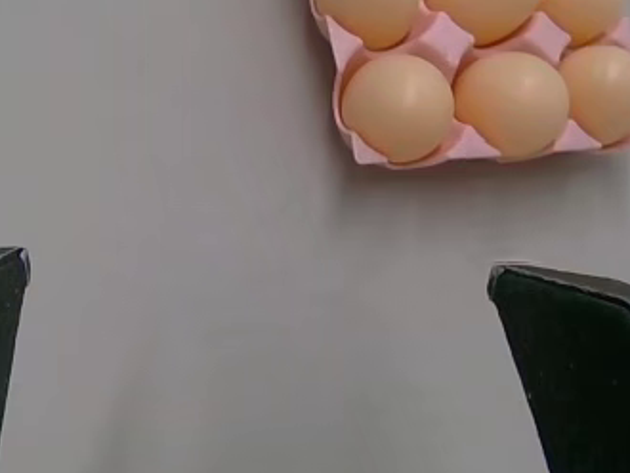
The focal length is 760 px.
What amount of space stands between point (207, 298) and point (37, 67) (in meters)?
0.10

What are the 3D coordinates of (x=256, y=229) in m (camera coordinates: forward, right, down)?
(0.271, -0.022, -0.002)

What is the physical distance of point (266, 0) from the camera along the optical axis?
0.31m

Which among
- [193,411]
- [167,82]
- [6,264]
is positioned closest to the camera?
[6,264]

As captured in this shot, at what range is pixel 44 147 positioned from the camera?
0.25 metres

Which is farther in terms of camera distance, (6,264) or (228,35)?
(228,35)

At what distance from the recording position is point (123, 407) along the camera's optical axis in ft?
0.76

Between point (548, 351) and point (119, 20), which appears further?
point (119, 20)

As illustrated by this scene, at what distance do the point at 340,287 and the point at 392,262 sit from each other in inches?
0.94

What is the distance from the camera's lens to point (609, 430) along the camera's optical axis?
8.2 cm

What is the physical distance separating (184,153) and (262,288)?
0.189ft

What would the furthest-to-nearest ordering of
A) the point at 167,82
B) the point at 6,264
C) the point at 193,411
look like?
the point at 167,82
the point at 193,411
the point at 6,264

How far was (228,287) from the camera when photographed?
0.849 ft

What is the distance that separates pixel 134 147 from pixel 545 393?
200mm

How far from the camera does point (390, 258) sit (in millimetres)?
286

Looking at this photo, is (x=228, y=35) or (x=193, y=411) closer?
(x=193, y=411)

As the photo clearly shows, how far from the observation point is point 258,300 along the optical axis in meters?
0.26

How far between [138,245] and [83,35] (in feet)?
0.28

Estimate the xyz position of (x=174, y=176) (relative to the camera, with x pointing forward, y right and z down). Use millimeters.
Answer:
(267, -51, -22)

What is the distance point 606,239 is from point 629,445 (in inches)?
10.23

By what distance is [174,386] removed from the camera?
0.24 metres

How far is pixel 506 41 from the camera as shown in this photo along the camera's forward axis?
30.6 cm

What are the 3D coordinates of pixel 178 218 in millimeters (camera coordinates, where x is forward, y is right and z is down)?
(262, -48, -6)
